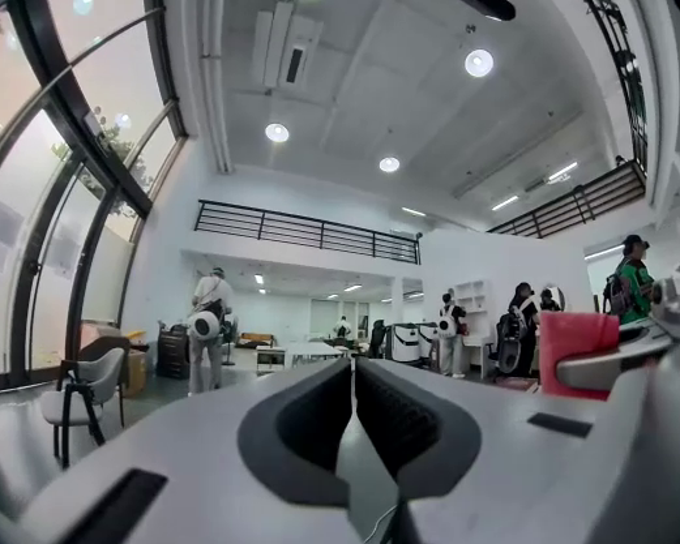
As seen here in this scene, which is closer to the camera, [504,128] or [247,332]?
[504,128]

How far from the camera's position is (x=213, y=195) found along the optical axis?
390.9 cm

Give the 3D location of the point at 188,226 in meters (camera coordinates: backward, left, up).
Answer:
(-3.503, 3.158, 0.922)

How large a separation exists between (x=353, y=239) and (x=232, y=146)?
387.2 centimetres

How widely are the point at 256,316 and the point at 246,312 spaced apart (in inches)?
13.30

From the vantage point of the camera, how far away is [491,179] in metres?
4.704

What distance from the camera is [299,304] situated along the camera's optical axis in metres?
6.135

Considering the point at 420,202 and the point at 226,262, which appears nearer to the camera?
the point at 226,262

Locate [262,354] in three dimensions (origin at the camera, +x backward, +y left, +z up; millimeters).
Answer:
(-3751, 1572, -1679)

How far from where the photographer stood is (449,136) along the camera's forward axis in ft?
12.792

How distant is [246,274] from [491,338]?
5665 mm

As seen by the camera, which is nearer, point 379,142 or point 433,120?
point 433,120

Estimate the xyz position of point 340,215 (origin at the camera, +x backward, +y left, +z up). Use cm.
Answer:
(-487.4, 0.5, 142.6)

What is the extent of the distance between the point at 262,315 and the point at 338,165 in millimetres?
4842

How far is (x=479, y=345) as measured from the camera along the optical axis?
10.006ft

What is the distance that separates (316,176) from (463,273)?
4257mm

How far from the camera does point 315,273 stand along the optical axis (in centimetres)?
465.8

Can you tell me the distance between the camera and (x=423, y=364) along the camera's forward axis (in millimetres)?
3937

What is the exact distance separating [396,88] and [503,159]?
377.4cm

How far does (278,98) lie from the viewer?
320.3 cm

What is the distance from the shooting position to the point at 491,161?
4.291 meters
